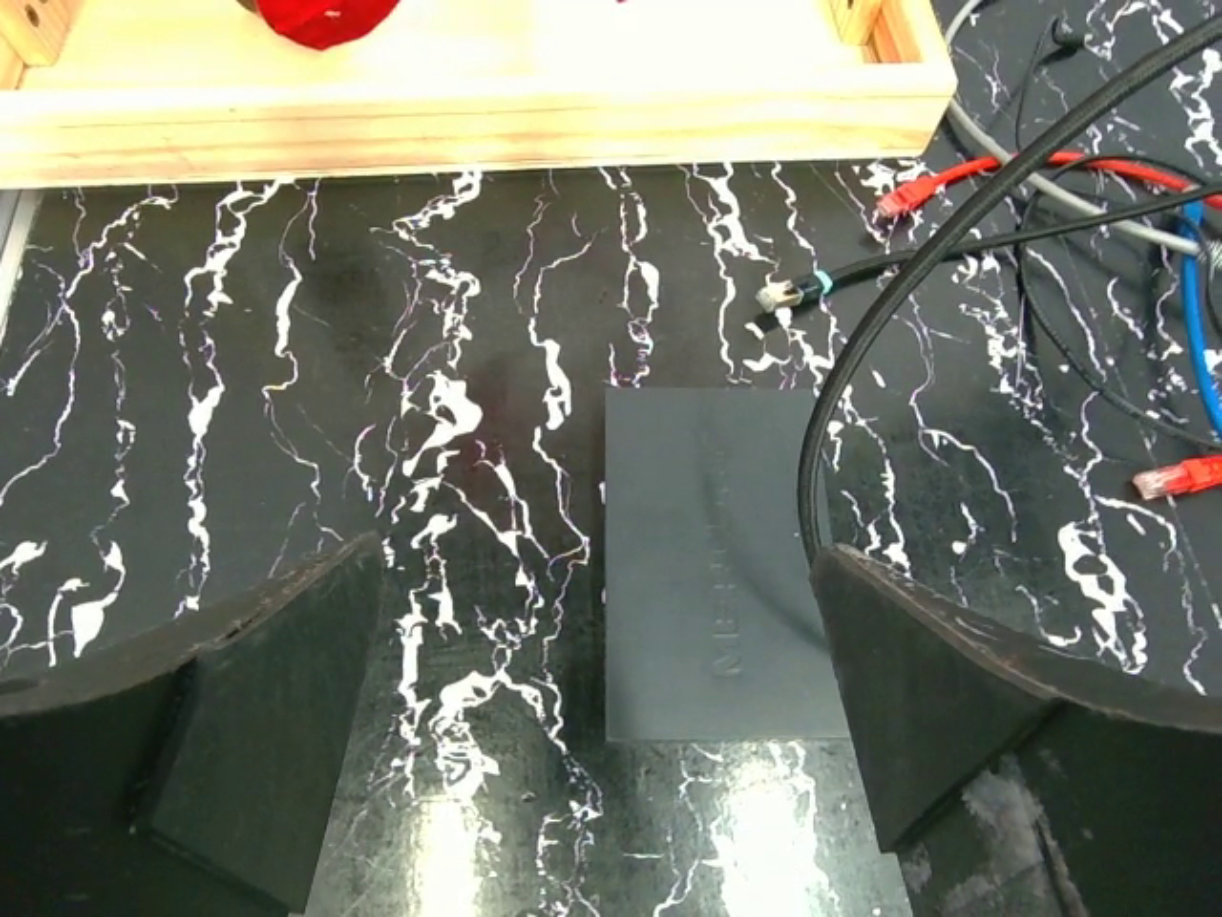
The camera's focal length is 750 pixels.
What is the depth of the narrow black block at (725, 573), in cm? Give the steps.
Actual size: about 15.5 cm
Edge pixels: (724, 391), (727, 741)
Size in pixels = sqrt((727 - 724)^2 + (741 - 391)^2) = 350 px
Distance from the camera = focal length * actual size / size in pixels = 750 * 15.5 / 350 = 33.2 cm
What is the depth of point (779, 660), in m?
0.30
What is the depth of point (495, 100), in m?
0.40
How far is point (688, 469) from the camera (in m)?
0.34
